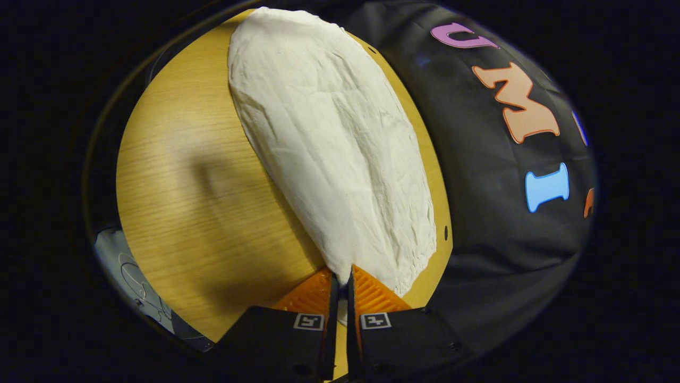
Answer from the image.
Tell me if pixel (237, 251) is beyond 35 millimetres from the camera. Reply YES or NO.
YES

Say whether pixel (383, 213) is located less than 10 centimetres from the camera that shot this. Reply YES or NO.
NO

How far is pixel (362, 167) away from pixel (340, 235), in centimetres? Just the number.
8.2

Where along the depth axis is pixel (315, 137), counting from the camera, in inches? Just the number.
5.0

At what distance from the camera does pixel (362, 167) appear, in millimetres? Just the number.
170

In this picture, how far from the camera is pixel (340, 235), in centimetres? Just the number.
13.0

